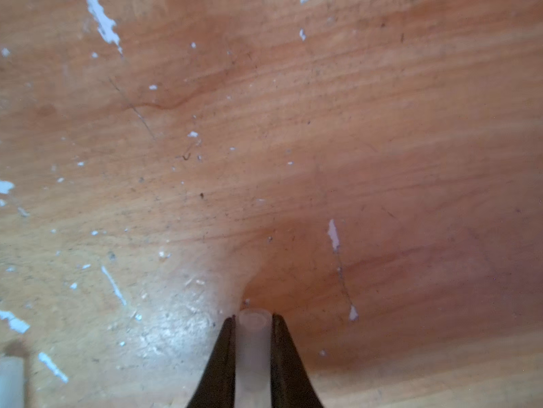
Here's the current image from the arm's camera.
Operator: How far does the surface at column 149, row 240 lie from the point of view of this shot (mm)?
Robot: approx. 102mm
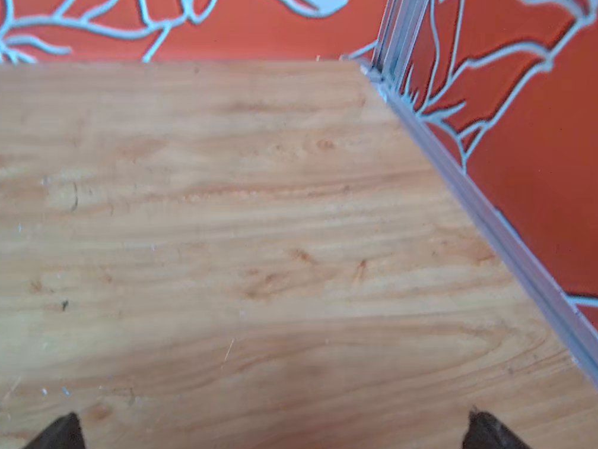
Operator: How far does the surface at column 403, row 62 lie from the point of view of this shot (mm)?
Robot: approx. 509mm
